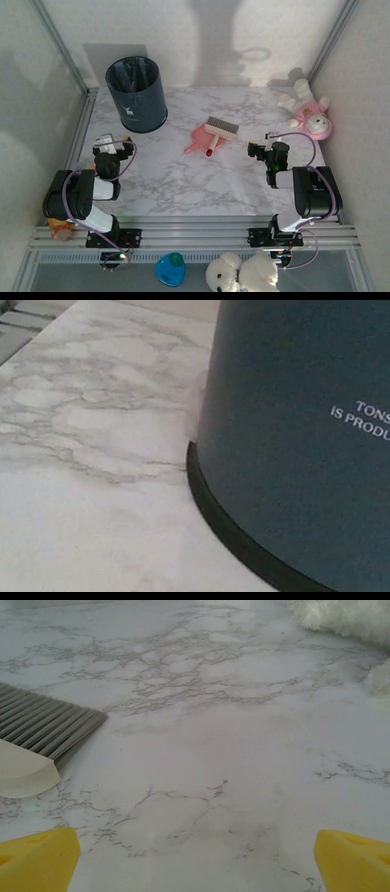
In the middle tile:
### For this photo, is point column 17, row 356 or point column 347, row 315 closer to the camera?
Point column 347, row 315

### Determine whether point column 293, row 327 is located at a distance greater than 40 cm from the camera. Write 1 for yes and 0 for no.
0

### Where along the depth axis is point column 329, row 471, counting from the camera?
Roughly 20.7 cm

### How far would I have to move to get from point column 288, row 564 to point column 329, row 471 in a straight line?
Roughly 5.6 cm

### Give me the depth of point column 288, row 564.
Roughly 24.0 cm

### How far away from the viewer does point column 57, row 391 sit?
Roughly 36.2 cm

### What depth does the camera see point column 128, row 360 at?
Roughly 41.2 cm

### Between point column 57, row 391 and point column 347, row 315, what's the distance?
Roughly 23.4 cm

